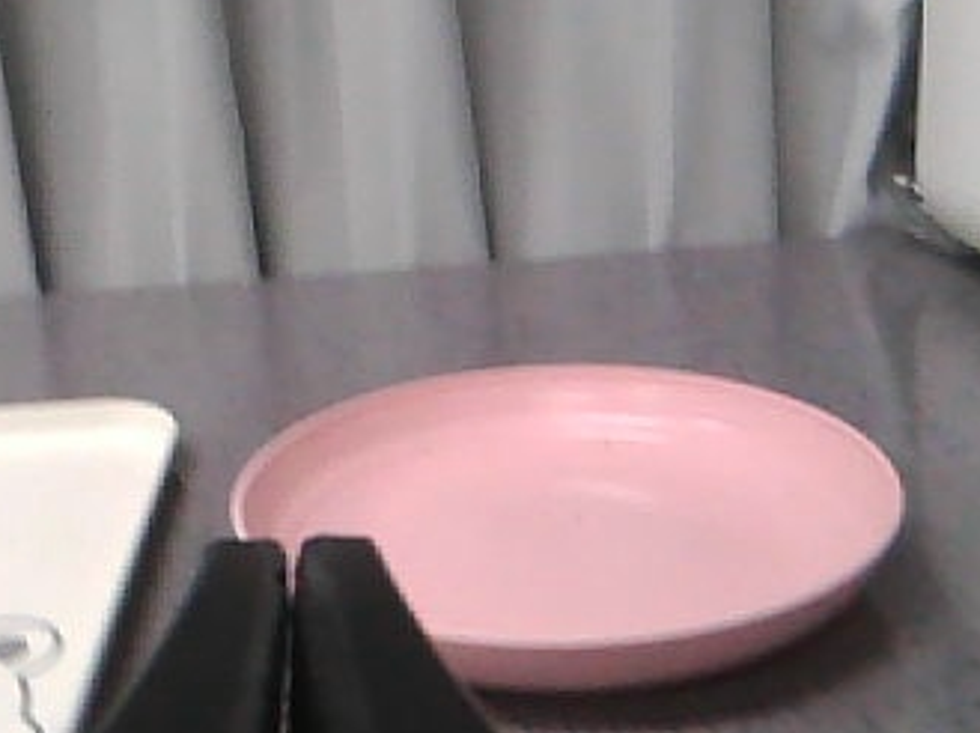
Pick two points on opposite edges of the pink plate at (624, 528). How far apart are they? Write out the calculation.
True span: about 18.9 cm
Opposite edges: (233, 528), (901, 528)
Apparent span = 901 - 233 = 668 px
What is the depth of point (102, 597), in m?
0.458
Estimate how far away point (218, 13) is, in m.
0.789
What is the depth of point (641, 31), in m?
0.785
